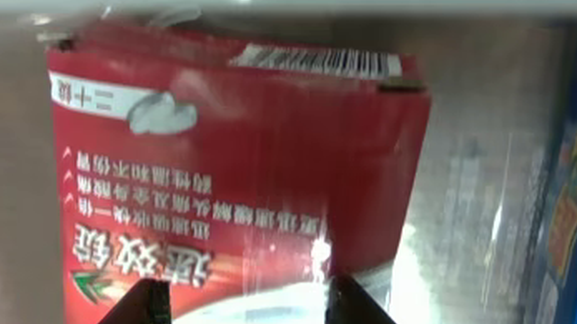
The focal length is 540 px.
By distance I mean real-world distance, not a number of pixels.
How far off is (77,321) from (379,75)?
82 millimetres

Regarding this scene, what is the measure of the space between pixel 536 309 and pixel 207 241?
7.8 centimetres

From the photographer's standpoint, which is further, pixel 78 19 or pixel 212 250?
pixel 78 19

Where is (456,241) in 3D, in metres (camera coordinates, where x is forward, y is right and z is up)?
(0.139, 0.041, -0.019)

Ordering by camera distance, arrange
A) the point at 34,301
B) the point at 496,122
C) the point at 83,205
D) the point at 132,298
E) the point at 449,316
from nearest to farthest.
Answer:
the point at 132,298
the point at 83,205
the point at 496,122
the point at 449,316
the point at 34,301

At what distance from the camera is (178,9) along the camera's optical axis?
4.97 inches

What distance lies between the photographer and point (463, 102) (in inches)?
4.95

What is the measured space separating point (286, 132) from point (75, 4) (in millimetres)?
74

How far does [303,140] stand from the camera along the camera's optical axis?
9.1 cm

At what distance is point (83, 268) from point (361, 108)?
0.066m

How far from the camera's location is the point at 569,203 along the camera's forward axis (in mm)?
114

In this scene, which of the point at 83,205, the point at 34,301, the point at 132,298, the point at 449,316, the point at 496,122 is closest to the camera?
the point at 132,298

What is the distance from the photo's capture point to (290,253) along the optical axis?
3.92 inches

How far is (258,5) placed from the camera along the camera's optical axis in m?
0.124

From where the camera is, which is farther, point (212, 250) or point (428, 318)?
point (428, 318)

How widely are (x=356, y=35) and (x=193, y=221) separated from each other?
0.187 ft

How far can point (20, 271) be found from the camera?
0.538ft

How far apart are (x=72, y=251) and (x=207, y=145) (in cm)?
4.0

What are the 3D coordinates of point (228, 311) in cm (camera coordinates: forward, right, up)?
(10.7, -1.2, -2.9)

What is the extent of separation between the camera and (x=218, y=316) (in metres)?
0.108

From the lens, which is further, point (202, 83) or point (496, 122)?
point (496, 122)

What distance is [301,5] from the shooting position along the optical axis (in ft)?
0.401

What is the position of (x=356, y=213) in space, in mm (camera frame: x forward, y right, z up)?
(95, 11, -9)
